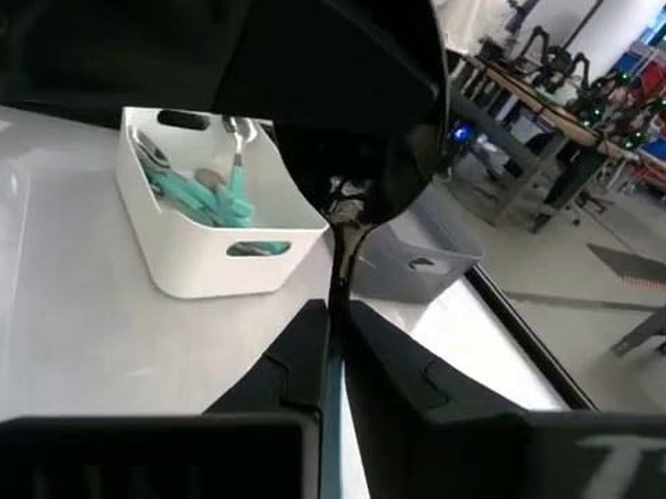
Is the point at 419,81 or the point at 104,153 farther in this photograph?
the point at 104,153

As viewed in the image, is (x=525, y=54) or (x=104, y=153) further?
(x=525, y=54)

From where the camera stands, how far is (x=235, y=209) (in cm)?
36.2

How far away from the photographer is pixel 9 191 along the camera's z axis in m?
0.350

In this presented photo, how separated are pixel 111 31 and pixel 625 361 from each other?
328.6cm

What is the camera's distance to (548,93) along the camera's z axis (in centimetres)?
357.7

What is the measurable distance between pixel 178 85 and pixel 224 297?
0.316m

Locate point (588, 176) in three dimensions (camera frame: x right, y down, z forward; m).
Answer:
(1.915, -0.548, 3.511)

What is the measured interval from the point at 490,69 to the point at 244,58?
3.995 metres

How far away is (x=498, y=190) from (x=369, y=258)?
362.2 centimetres

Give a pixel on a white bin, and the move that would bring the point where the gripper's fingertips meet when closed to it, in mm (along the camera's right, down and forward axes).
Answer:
[224,264], offset (-85, -7, 227)

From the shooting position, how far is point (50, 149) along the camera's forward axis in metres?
0.416

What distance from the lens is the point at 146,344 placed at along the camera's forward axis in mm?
307

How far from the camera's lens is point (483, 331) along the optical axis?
54.0 cm

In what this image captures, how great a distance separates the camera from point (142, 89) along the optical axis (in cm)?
7.6

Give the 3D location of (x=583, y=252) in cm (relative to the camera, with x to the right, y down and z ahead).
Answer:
(210.6, 2.9, 395.1)

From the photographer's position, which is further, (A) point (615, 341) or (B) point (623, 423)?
(A) point (615, 341)

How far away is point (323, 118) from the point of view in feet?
0.275
